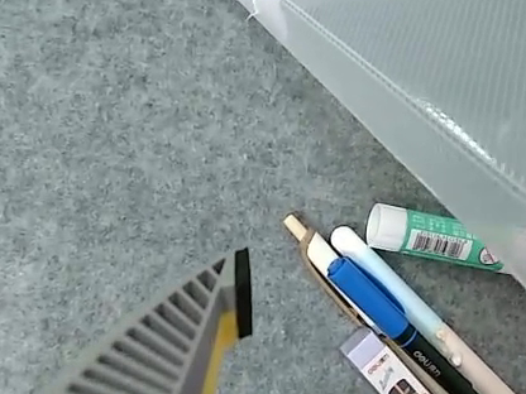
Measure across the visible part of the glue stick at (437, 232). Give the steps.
Physical size ≈ 1.9 cm
Endpoints: (433, 259), (441, 215)
Apparent size = √((441 − 433)² + (259 − 215)²) = 45 px
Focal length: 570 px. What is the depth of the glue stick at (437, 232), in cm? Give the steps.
Distance = focal length × physical size ÷ apparent size = 570 × 1.9 ÷ 45 = 24.1 cm
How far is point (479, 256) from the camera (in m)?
0.248
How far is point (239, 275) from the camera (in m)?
0.115
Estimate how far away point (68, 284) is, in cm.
24.5
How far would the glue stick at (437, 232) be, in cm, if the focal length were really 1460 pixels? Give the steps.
Distance = focal length × physical size ÷ apparent size = 1460 × 1.9 ÷ 45 = 61.6 cm
